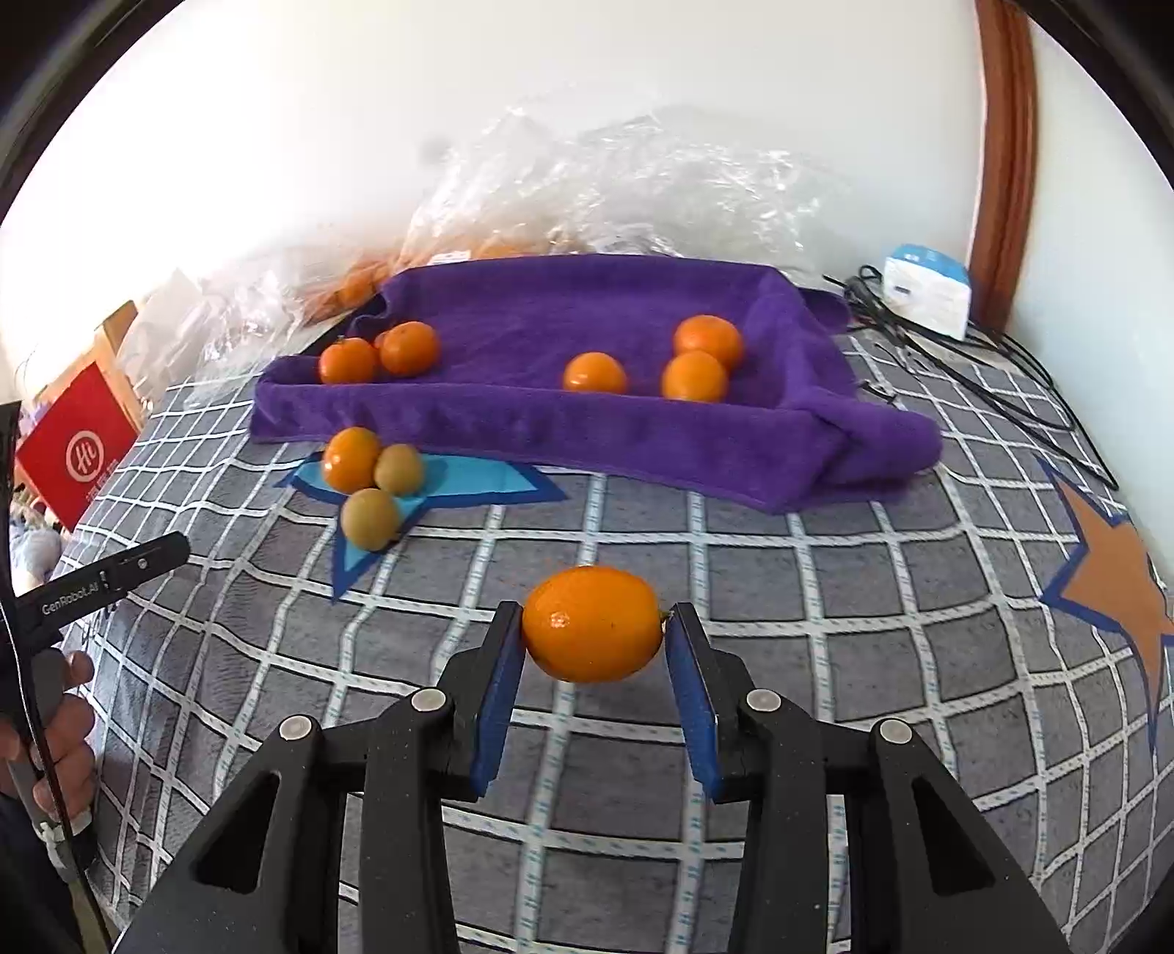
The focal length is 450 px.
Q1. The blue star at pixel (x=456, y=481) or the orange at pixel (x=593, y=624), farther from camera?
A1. the blue star

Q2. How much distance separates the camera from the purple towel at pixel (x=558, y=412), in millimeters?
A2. 192 mm

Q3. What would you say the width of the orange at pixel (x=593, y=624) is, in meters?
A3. 0.035 m

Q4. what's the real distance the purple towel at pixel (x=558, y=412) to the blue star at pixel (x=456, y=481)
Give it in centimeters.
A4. 6.2 cm

